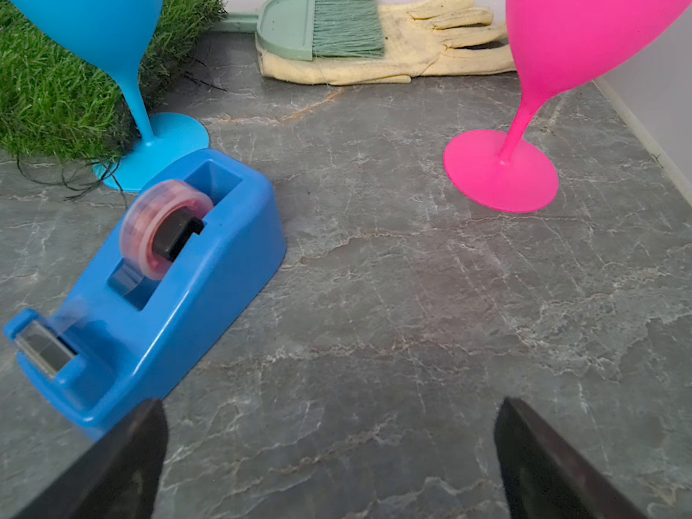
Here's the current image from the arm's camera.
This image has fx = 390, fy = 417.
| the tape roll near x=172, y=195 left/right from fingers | left by 66mm |
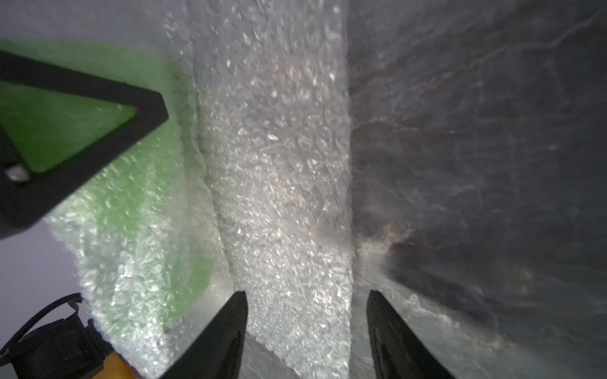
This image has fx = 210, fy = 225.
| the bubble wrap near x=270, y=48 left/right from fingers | left by 19mm |
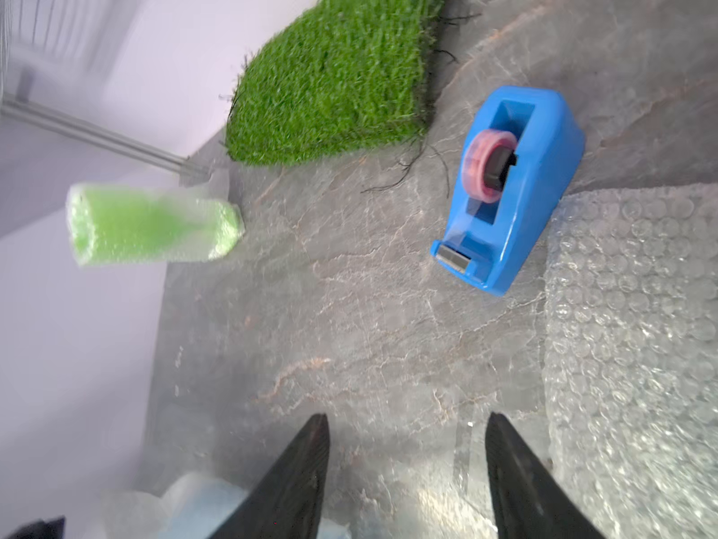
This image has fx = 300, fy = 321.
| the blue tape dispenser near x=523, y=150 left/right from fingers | right by 66mm |
